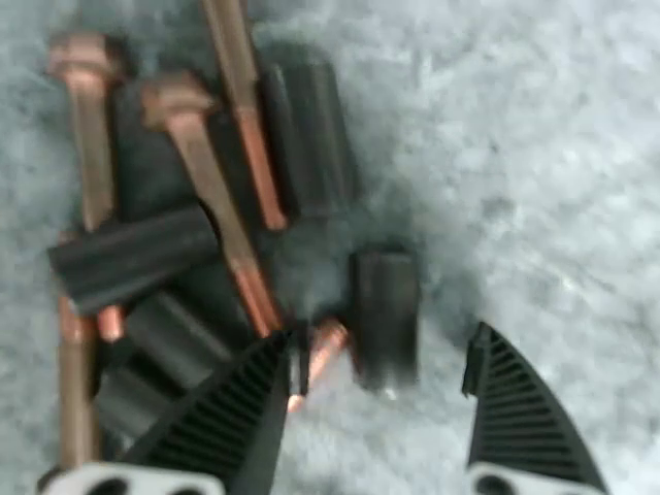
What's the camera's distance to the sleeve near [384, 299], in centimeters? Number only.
11.4
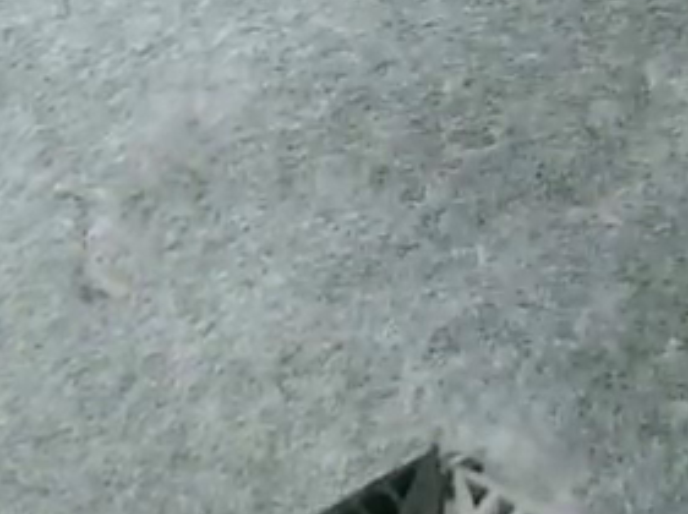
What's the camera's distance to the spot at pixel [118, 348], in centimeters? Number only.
26.9
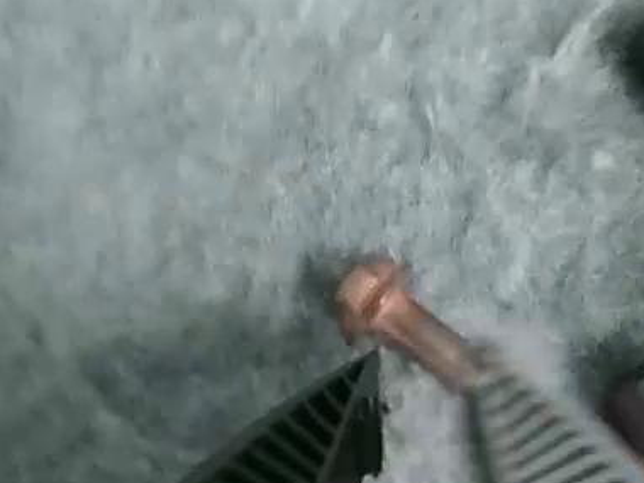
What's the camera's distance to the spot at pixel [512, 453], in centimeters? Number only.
9.8
